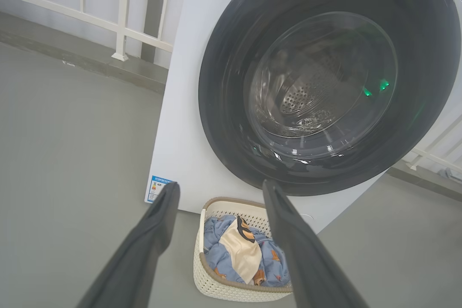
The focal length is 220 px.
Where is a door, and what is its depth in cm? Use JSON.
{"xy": [424, 64], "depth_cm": 35.6}
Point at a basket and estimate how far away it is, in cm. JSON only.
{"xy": [210, 286], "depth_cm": 43.8}
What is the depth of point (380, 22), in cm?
34.8
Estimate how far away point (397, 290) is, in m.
0.702
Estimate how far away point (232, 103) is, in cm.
40.4
